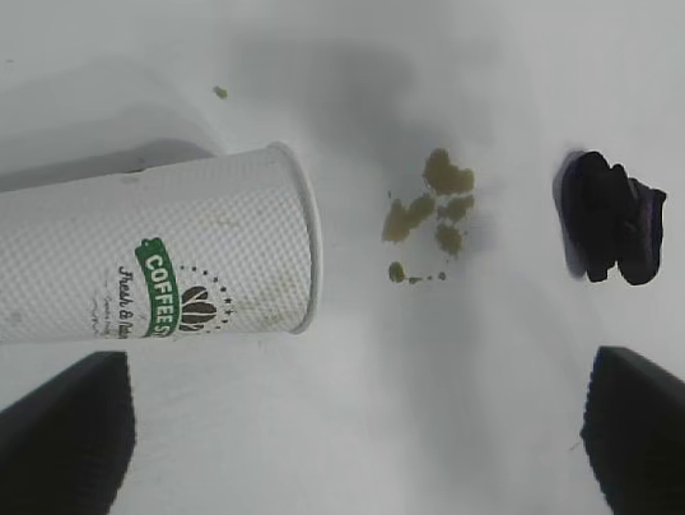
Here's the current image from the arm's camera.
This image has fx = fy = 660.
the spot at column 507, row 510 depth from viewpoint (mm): 463
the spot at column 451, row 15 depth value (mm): 427
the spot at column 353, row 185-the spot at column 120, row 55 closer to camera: spot at column 120, row 55
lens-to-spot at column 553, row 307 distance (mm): 484
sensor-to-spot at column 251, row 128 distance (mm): 355
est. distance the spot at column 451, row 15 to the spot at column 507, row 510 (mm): 341
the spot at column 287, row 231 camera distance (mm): 243
